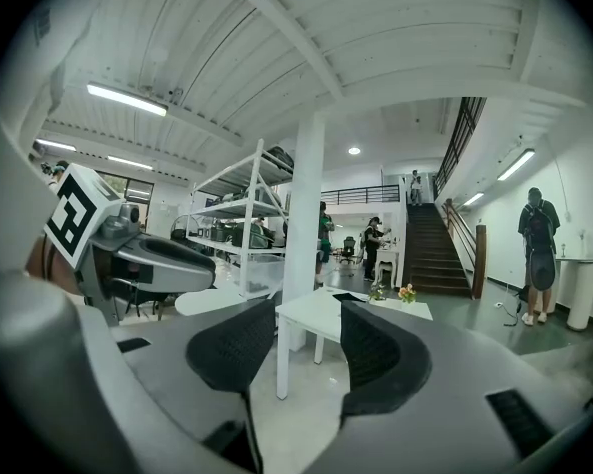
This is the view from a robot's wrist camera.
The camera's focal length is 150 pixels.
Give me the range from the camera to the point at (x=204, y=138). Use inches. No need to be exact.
95 inches
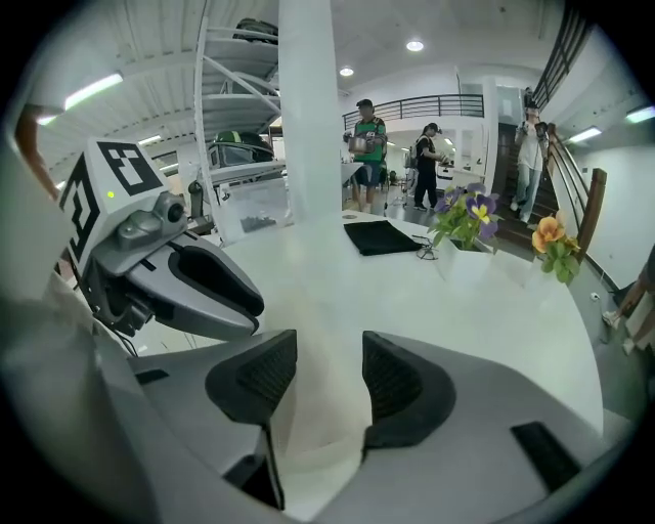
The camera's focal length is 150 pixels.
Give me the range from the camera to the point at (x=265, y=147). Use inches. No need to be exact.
32 inches
